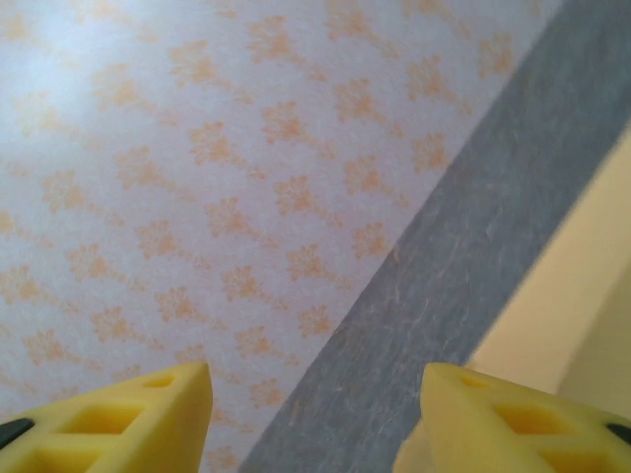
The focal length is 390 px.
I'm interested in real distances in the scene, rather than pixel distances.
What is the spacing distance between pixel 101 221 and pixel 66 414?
0.486 meters

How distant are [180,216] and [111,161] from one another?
10.5 cm

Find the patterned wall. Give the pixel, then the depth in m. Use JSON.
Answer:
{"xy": [198, 148], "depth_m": 0.482}

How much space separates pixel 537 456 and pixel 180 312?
1.765 ft

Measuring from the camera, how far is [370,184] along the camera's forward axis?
0.520 meters

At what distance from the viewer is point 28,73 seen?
17.08 inches

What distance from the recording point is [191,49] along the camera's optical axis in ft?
1.474

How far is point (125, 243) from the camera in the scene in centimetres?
50.5

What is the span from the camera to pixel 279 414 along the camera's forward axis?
0.600 m

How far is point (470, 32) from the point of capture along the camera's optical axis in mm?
479

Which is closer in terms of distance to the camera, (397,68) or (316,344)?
(397,68)

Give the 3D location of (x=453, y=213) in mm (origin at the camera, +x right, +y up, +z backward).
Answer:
(169, 29, -461)

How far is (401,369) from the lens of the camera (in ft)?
1.315

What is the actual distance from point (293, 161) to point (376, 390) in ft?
0.959

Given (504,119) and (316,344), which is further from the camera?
(316,344)

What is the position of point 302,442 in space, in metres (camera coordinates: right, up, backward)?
(-0.011, -0.266, -0.499)

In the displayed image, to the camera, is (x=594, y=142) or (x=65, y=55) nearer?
(x=594, y=142)

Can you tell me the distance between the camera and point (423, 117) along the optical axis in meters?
0.502
